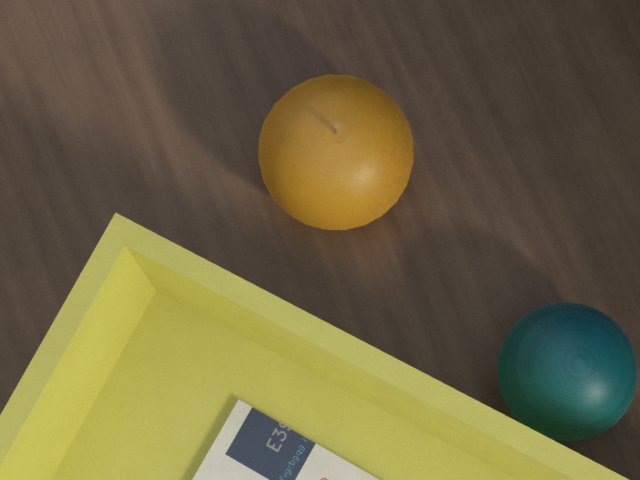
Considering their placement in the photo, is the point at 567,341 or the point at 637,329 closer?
the point at 567,341

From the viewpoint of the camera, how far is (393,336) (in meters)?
0.716

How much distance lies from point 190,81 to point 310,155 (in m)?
0.111

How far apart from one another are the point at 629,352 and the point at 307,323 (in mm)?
165

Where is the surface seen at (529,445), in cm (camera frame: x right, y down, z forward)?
(8.7, 8.6, 58.6)

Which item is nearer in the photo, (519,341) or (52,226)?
(519,341)

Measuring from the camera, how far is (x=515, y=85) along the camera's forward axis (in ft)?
2.438

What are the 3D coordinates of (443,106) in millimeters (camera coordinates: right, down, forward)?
(65, -70, 741)

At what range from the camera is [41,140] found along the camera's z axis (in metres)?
0.737

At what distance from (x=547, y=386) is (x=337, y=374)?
9.7 centimetres

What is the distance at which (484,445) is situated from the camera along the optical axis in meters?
0.630

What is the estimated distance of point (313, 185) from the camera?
0.667 m

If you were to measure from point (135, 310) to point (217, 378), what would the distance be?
0.055 m

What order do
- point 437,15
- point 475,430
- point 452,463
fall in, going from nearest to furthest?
point 475,430, point 452,463, point 437,15

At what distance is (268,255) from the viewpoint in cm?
72.4

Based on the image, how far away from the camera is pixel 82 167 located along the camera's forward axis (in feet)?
2.408

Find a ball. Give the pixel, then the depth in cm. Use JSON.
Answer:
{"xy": [567, 371], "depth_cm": 64.6}

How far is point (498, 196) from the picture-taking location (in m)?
0.731
